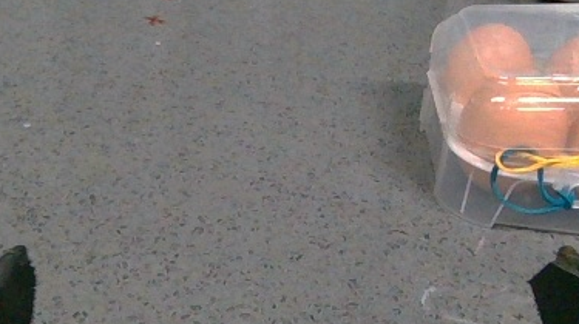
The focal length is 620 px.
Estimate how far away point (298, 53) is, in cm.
40.4
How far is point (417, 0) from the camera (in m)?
0.499
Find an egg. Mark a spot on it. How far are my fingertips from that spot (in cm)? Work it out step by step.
Where the fingertips would meet: pixel (284, 270), depth ≈ 10.2 cm
Egg: pixel (494, 50), depth ≈ 28.0 cm
Forward = object depth - fingertip depth = 28.0 - 10.2 = 17.8 cm
Right of the fingertips ≈ 11.2 cm
Down from the fingertips ≈ -6.3 cm
Straight-line distance = sqrt(forward^2 + right^2 + down^2) = sqrt(17.8^2 + 11.2^2 + (-6.3)^2) = 22.0 cm
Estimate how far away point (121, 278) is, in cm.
22.8
